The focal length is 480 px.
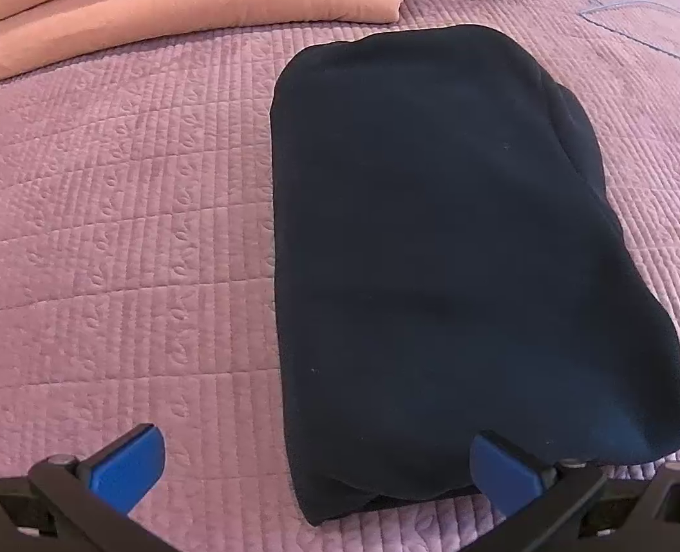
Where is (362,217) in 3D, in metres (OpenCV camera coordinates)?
(0.014, -0.035, 0.289)

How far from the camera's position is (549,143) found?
1.051 ft

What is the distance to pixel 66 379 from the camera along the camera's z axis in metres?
0.273

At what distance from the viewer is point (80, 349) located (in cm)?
28.4

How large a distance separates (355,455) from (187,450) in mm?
100

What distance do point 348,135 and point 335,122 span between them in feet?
0.053

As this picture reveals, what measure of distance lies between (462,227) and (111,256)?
0.243 meters

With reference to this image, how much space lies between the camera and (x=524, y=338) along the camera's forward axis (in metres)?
0.255

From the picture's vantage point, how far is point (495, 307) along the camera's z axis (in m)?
0.263

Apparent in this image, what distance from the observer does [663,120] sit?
435 mm

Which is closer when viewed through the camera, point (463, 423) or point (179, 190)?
point (463, 423)

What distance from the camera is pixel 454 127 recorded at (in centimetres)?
32.8

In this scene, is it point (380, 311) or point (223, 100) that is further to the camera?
point (223, 100)

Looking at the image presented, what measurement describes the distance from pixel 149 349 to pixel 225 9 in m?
0.388

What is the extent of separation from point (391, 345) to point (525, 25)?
0.494m

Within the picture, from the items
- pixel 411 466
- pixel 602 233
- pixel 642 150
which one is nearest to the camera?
pixel 411 466

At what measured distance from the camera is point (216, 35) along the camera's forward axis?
479 mm

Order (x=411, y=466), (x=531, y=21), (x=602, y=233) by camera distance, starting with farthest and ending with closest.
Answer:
(x=531, y=21), (x=602, y=233), (x=411, y=466)

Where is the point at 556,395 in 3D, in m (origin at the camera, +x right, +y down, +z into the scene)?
(0.119, 0.063, 0.240)

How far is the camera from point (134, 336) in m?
0.290

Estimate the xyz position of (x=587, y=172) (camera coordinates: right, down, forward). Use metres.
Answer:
(0.182, -0.080, 0.319)

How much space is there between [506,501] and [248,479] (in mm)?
175
